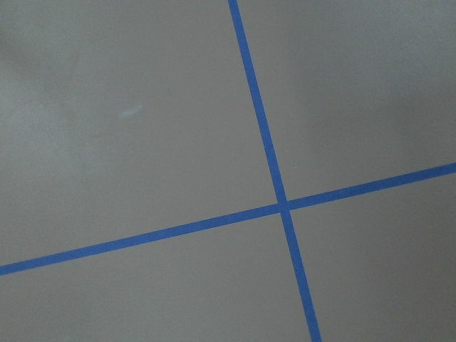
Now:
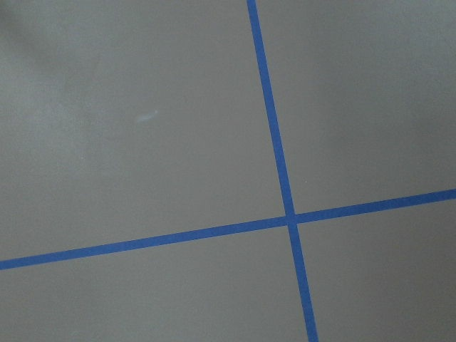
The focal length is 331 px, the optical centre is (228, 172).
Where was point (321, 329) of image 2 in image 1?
[321, 315]
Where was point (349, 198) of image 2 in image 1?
[340, 181]
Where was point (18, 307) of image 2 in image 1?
[6, 316]
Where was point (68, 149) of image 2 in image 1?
[51, 150]
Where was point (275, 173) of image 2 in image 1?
[264, 161]
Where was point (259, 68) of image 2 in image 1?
[242, 57]
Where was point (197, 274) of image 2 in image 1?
[192, 268]
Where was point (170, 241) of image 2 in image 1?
[162, 237]
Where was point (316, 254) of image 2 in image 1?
[311, 239]
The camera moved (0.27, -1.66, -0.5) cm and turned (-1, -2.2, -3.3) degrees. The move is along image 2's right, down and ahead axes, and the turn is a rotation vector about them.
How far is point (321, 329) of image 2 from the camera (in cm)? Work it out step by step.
Match in image 1: (321, 315)
Lens distortion: small
With the camera's turn undone = (321, 315) rotated by (1, 2.2, 3.3) degrees = (326, 315)
Disparity in y = 315 − 329 = -14 px
Pixels from centre = 315 − 172 = 143 px
Depth = (focal length × move down − pixels from centre × move ahead) ÷ disparity = (331 × (-1.66) − 143 × (-0.5)) ÷ (-14) = (-549.46 − (-71.5)) ÷ (-14) = -477.96 ÷ (-14) = 34.1 cm
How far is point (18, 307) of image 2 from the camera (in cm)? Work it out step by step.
Match in image 1: (6, 316)
Lens distortion: small
With the camera's turn undone = (6, 316) rotated by (1, 2.2, 3.3) degrees = (18, 294)
Disparity in y = 294 − 307 = -13 px
Pixels from centre = 294 − 172 = 122 px
Depth = (focal length × move down − pixels from centre × move ahead) ÷ disparity = (331 × (-1.66) − 122 × (-0.5)) ÷ (-13) = (-549.46 − (-61)) ÷ (-13) = -488.46 ÷ (-13) = 37.6 cm
